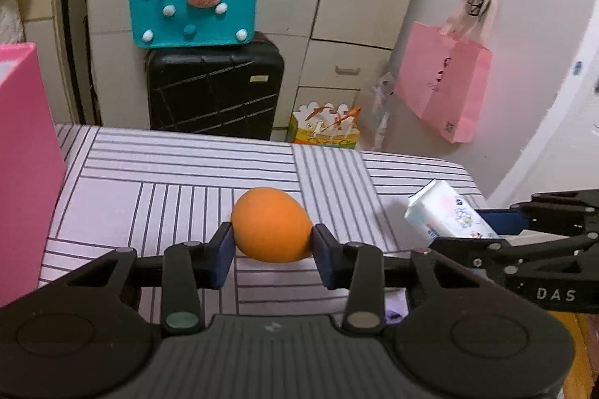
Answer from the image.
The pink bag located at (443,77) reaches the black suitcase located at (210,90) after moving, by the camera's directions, 60.2 centimeters left, 4.9 centimeters down and 2.2 centimeters forward.
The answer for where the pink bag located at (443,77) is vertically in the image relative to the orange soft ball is up.
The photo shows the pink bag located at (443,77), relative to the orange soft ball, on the right.
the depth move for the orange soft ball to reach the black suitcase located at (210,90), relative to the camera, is farther
